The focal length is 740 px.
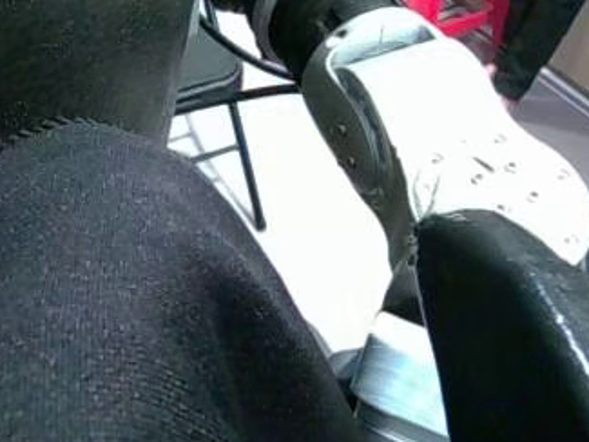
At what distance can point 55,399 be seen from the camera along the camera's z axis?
7.7cm

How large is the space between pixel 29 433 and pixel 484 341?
4.9 cm

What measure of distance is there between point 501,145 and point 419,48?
59 millimetres

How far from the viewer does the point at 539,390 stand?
0.073m

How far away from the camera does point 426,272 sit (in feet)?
0.322

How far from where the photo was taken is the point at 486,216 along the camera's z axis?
0.092 meters

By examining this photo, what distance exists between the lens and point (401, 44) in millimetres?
279

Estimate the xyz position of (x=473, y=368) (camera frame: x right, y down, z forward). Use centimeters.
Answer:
(2.0, 1.7, 8.7)

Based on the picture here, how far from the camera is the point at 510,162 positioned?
0.758 ft

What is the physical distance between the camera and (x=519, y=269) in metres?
0.079

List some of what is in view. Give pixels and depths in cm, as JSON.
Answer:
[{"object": "black garment", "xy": [91, 399], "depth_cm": 7.8}]

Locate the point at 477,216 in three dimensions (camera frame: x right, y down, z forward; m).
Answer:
(0.022, -0.001, 0.093)

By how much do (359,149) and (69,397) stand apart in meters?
0.197

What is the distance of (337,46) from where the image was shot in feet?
0.930

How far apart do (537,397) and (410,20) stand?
235mm
